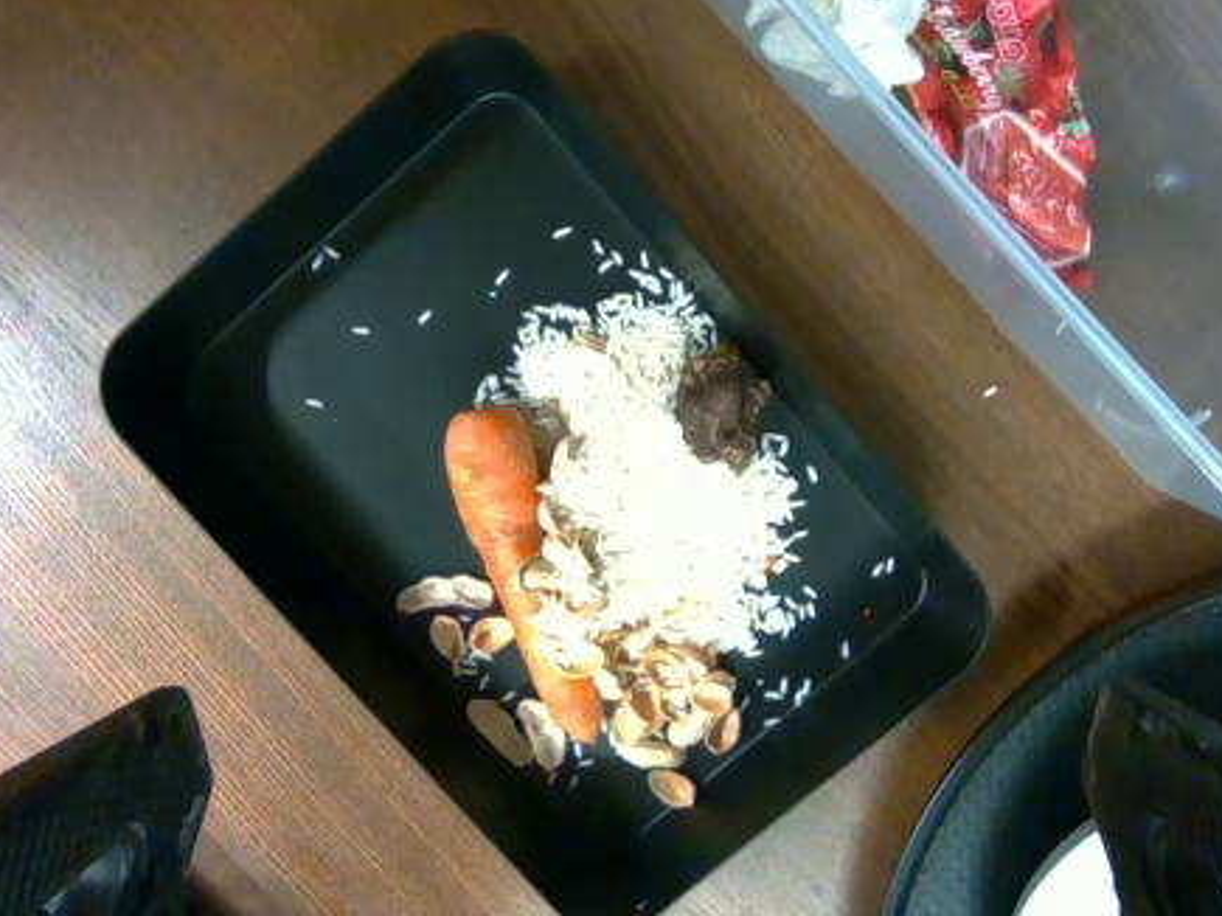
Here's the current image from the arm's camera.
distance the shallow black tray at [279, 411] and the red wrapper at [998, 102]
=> 11 in
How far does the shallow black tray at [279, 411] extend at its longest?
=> 11 in
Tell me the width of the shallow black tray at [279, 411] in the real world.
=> 8 in
